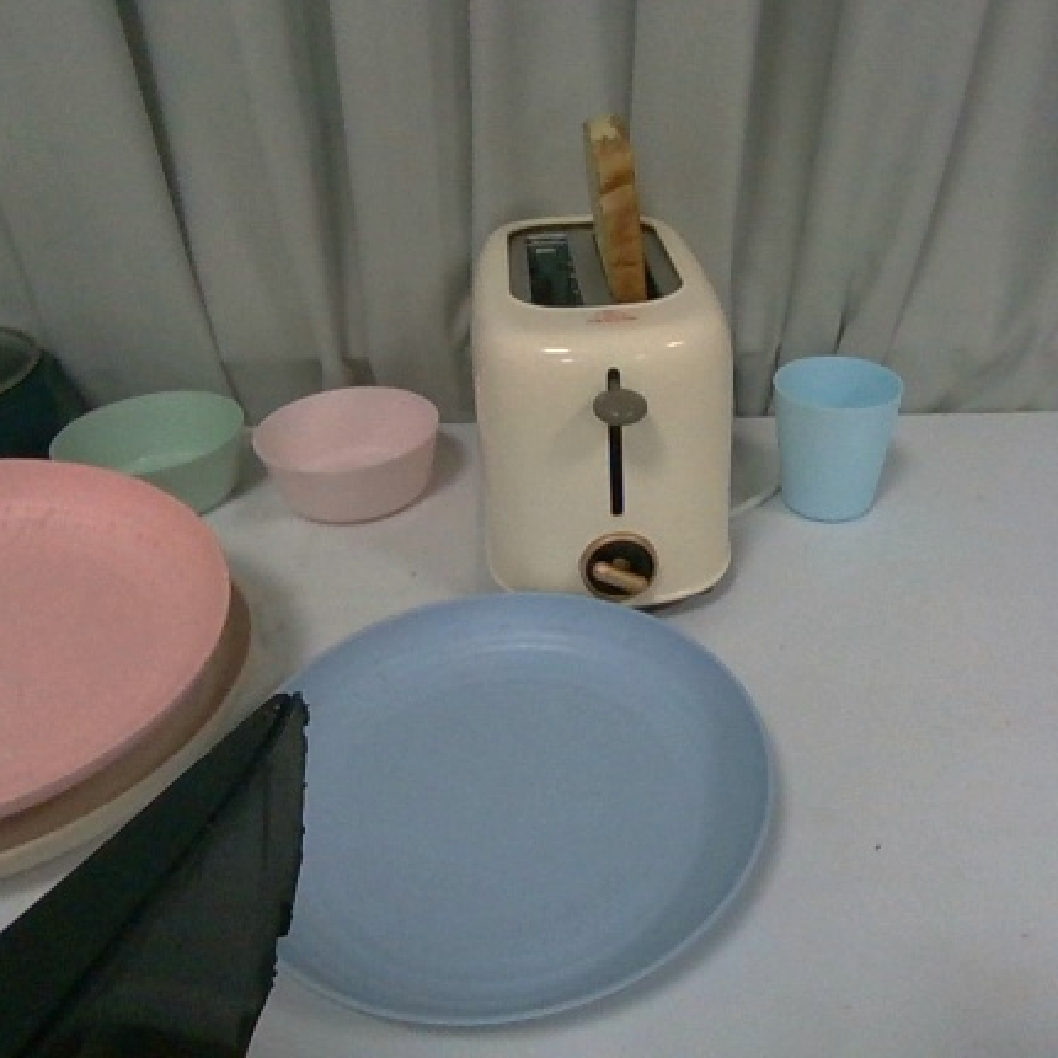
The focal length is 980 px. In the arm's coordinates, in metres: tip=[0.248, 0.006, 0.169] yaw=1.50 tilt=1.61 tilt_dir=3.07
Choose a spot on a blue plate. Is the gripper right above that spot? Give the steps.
Blue plate: at (540, 773)
Where the gripper would land: below the image
Gap right in the image ≈ -0.036 m
Gap up in the image ≈ 0.242 m
Image right, in the arm's axes = (cos(yaw), sin(yaw)) = (cos(1.50), sin(1.50)) = (0.071, 0.997)
Image up, in the arm's axes = (-sin(yaw), cos(yaw)) = (-0.997, 0.071)
Move = gap right × image right + gap up × image up = -0.036 × (0.071, 0.997) + 0.242 × (-0.997, 0.071) = (-0.244, -0.019) m
Goal = tip + move = (0.248, 0.006) + (-0.244, -0.019) = (0.004, -0.013) m
Distance to move = √((-0.244)² + (-0.019)²) = 0.245 m
Lined up (within 0.02 m)? 0.245 ≥ 0.02, so no
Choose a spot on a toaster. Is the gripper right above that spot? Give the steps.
Toaster: at (604, 399)
Where the gripper would land: below the image
Gap right in the image ≈ -0.004 m
Gap up in the image ≈ 0.338 m
Image right, in the arm's axes = (cos(yaw), sin(yaw)) = (cos(1.50), sin(1.50)) = (0.071, 0.997)
Image up, in the arm's axes = (-sin(yaw), cos(yaw)) = (-0.997, 0.071)
Move = gap right × image right + gap up × image up = -0.004 × (0.071, 0.997) + 0.338 × (-0.997, 0.071) = (-0.337, 0.020) m
Goal = tip + move = (0.248, 0.006) + (-0.337, 0.020) = (-0.089, 0.026) m
Distance to move = √((-0.337)² + 0.020²) = 0.338 m
Lined up (within 0.02 m)? 0.338 ≥ 0.02, so no
